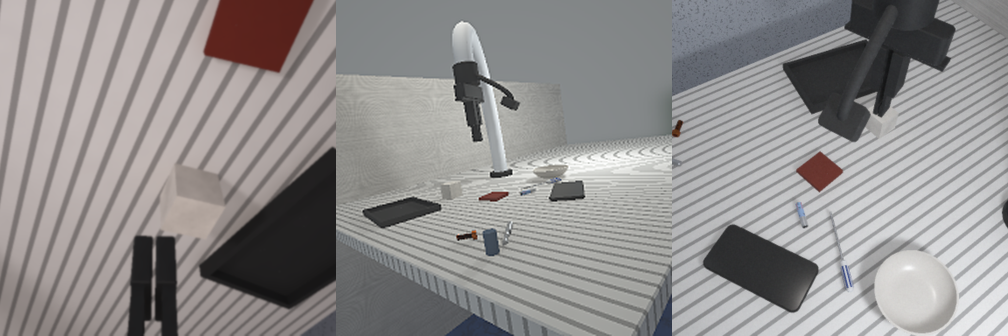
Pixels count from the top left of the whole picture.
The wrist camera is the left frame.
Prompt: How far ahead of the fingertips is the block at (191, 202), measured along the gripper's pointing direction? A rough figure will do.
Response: 11 centimetres forward.

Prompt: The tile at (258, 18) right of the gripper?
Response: Yes

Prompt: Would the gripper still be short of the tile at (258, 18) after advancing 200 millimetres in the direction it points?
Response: No

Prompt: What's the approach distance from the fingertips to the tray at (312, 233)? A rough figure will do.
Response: About 15 centimetres.

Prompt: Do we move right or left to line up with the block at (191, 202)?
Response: Pretty sure it's right.

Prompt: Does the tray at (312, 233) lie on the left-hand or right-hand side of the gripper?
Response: Right.

